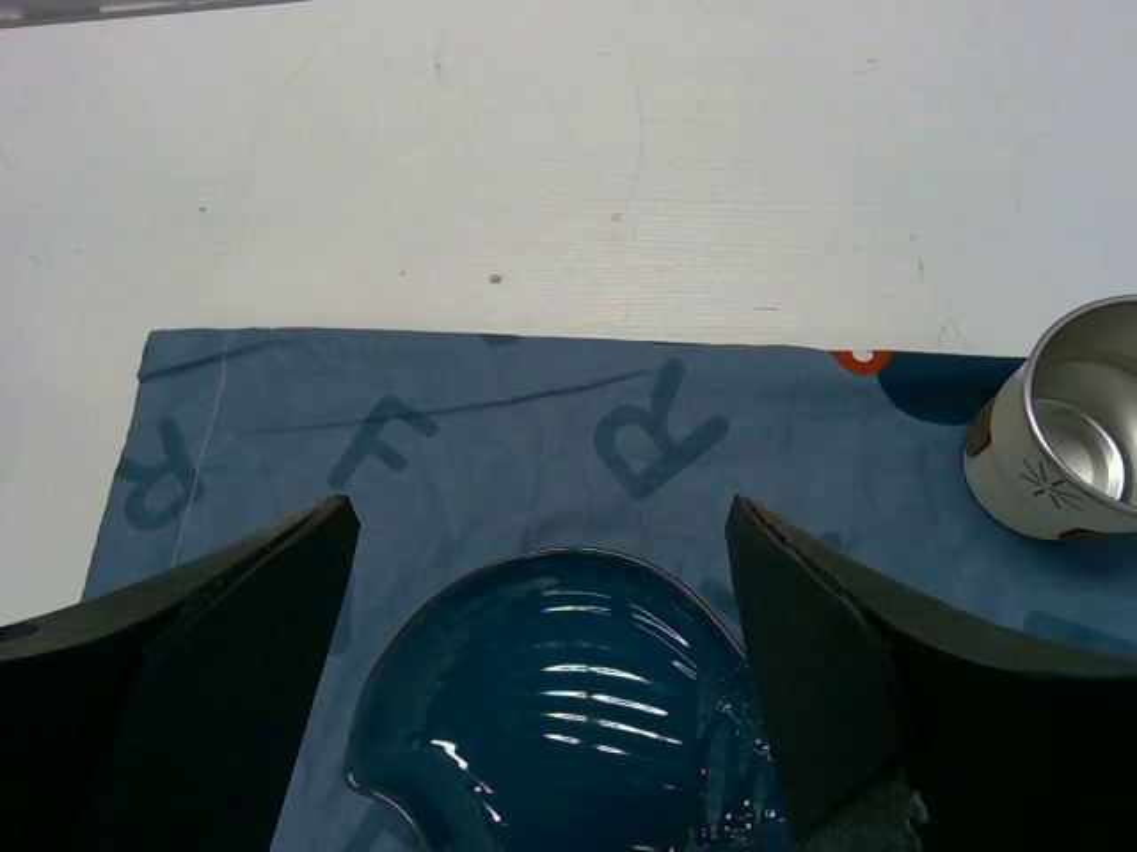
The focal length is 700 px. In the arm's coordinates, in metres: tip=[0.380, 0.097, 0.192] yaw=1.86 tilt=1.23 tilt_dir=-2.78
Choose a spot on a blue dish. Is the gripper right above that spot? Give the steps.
Blue dish: pixel (562, 705)
Going straight down, the gripper lands at: (626, 596)
Error right in the picture ≈ -0.028 m
Error up in the picture ≈ -0.043 m
Picture right, in the arm's axes = (cos(yaw), sin(yaw)) = (cos(1.86), sin(1.86)) = (-0.285, 0.958)
Picture up, in the arm's axes = (-sin(yaw), cos(yaw)) = (-0.958, -0.285)
Move = error right × picture right + error up × picture up = -0.028 × (-0.285, 0.958) + (-0.043) × (-0.958, -0.285) = (0.049, -0.015) m
New position = tip + move = (0.380, 0.097) + (0.049, -0.015) = (0.429, 0.082) m
Length of the move = √(0.049² + (-0.015)²) = 0.051 m
Lined up (within 0.02 m)? 0.051 ≥ 0.02, so no
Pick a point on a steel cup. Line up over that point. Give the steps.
Steel cup: pixel (1036, 435)
Going straight down, the gripper lands at: (626, 596)
Error right in the picture ≈ 0.143 m
Error up in the picture ≈ 0.042 m
Picture right, in the arm's axes = (cos(yaw), sin(yaw)) = (cos(1.86), sin(1.86)) = (-0.285, 0.958)
Picture up, in the arm's axes = (-sin(yaw), cos(yaw)) = (-0.958, -0.285)
Move = error right × picture right + error up × picture up = 0.143 × (-0.285, 0.958) + 0.042 × (-0.958, -0.285) = (-0.081, 0.125) m
New position = tip + move = (0.380, 0.097) + (-0.081, 0.125) = (0.299, 0.222) m
Length of the move = √((-0.081)² + 0.125²) = 0.149 m
Lined up before the move (within 0.02 m)? 0.149 ≥ 0.02, so no
